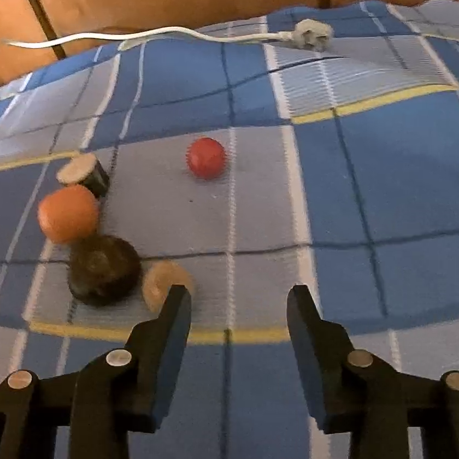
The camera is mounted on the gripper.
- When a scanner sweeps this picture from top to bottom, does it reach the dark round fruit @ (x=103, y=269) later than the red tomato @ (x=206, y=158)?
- yes
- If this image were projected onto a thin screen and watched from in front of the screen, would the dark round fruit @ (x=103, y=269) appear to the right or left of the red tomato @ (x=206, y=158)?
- left
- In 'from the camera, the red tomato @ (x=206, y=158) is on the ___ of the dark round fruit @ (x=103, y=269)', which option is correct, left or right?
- right
